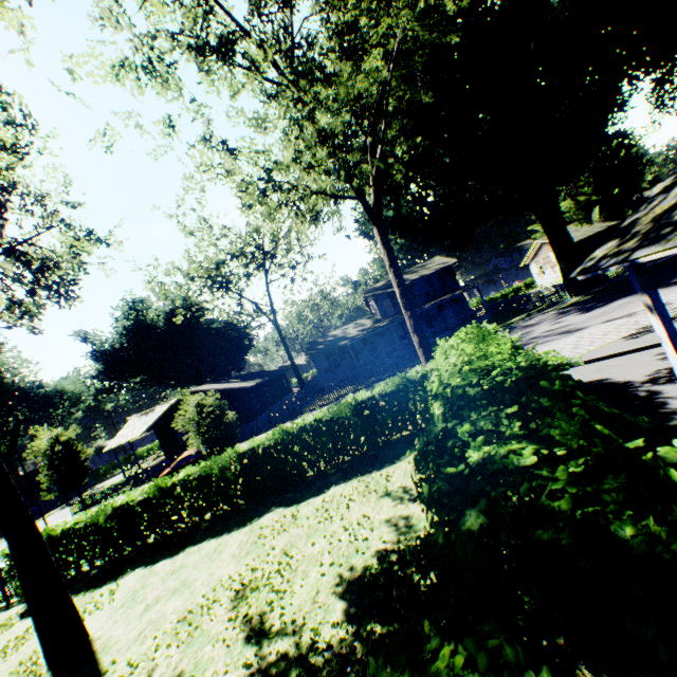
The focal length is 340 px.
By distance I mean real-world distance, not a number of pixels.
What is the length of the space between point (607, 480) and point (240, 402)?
35047 mm

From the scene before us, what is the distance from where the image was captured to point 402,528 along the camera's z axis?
745 centimetres

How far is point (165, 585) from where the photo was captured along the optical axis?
9734mm

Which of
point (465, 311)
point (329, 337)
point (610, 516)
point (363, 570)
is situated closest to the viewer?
point (610, 516)

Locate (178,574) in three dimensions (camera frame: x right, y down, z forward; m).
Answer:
(-4.76, 7.02, 10.05)

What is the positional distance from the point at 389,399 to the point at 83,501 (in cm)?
3127

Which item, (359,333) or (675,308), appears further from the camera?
(359,333)

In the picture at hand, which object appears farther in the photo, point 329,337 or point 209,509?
point 329,337

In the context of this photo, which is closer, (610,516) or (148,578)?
(610,516)

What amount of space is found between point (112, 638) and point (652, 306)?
13.8 metres

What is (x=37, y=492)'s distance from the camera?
5794cm

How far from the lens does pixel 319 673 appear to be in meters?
4.89

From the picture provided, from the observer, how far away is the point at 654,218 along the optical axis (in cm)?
582

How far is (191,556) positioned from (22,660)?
4.36m

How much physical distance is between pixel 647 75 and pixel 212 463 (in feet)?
143

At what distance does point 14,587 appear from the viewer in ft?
44.7

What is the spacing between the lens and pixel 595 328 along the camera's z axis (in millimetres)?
16438

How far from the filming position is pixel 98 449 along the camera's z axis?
77688 millimetres

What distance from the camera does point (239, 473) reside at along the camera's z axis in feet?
44.9

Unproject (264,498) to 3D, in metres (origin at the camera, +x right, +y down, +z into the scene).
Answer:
(-2.89, 6.30, 13.30)

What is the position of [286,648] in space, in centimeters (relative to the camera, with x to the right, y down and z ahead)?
(-87, 513, 559)

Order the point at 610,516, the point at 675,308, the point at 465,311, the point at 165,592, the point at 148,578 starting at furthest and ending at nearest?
1. the point at 465,311
2. the point at 675,308
3. the point at 148,578
4. the point at 165,592
5. the point at 610,516

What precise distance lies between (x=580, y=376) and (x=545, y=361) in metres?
9.06
